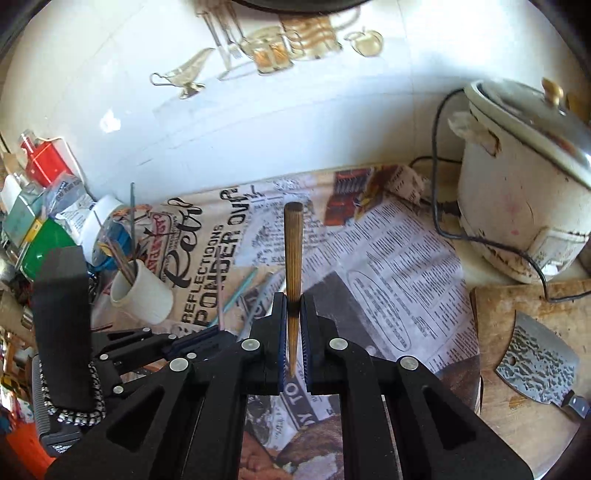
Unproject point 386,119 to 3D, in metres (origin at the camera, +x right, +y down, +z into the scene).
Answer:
(0.155, -0.198, 0.299)

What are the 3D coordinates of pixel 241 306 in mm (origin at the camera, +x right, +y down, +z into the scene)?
(-71, 93, 326)

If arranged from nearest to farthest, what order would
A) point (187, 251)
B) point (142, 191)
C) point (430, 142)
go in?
1. point (430, 142)
2. point (187, 251)
3. point (142, 191)

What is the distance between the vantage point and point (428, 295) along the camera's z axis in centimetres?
24.9

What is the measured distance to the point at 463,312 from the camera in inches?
8.41

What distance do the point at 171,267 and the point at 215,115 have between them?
12.12 inches

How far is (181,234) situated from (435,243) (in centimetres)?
50.4

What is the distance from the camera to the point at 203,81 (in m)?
0.278

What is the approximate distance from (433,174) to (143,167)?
21.74 inches

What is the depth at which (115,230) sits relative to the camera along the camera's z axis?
0.463 metres

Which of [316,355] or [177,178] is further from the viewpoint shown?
[177,178]

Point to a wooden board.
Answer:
(517, 425)

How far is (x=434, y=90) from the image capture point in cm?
23.7

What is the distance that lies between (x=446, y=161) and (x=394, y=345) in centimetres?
32.0

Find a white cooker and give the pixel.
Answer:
(517, 207)

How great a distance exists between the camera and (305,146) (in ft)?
1.202

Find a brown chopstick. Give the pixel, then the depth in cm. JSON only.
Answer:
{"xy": [293, 251], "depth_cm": 9.4}

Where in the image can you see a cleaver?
[535, 369]

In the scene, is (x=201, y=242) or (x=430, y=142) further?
(x=201, y=242)

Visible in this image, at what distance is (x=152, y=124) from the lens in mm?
342

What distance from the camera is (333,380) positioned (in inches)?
2.61
